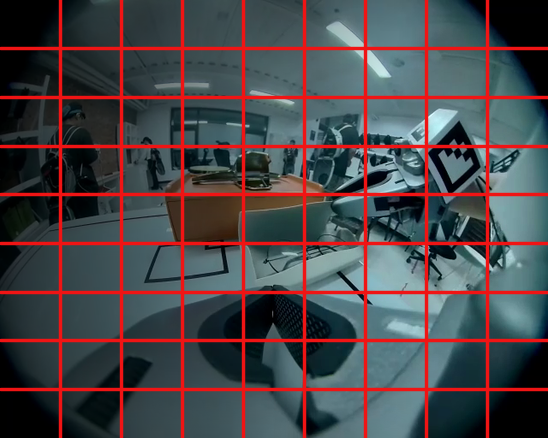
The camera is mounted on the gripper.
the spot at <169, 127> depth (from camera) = 299 centimeters
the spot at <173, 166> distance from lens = 361 centimeters
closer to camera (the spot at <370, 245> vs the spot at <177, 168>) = the spot at <370, 245>
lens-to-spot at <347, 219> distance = 153 centimeters
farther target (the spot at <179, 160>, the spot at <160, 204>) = the spot at <179, 160>
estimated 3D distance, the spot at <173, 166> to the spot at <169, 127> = 132 centimeters
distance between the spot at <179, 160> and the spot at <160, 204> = 238 centimeters
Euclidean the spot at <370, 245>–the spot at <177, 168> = 562 centimeters
